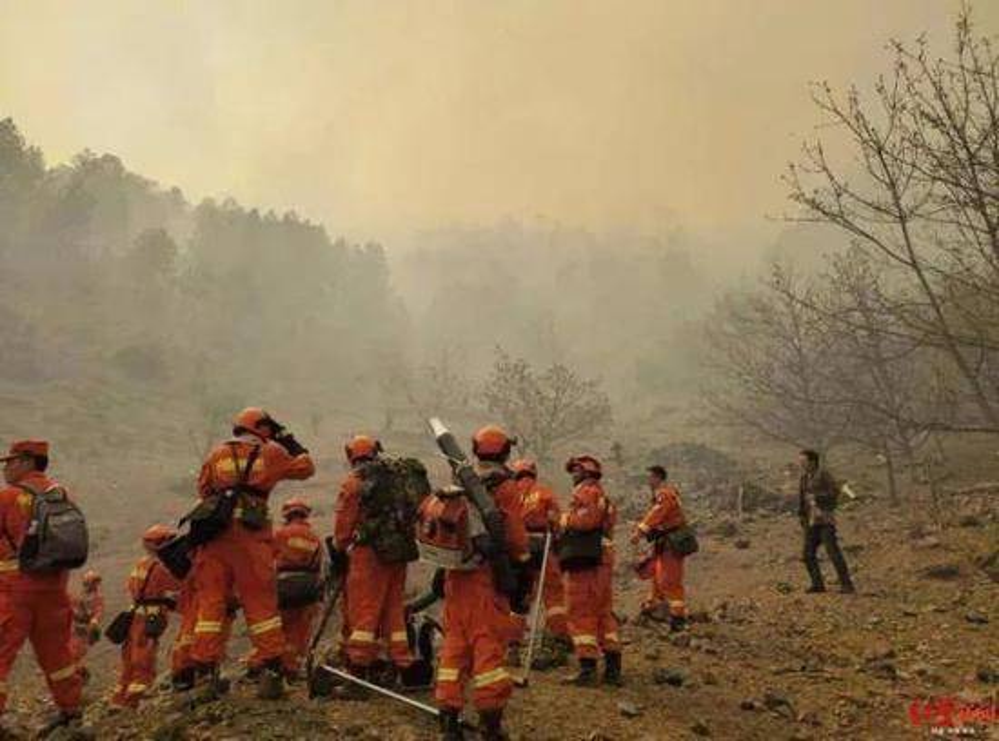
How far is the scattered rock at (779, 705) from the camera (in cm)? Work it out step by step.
Endpoints: (762, 697), (796, 712)
Real size ≈ 32.5 cm
Apparent size = √((796 - 762)² + (712 - 697)²) = 37 px
Focal length ≈ 790 px
Distance from the camera = focal length × real size / apparent size = 790 × 32.5 / 37 = 693.9 cm
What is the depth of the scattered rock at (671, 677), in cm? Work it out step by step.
Endpoints: (652, 674), (686, 679)
Real size ≈ 31.7 cm
Apparent size = √((686 - 652)² + (679 - 674)²) = 34 px
Distance from the camera = focal length × real size / apparent size = 790 × 31.7 / 34 = 736.6 cm
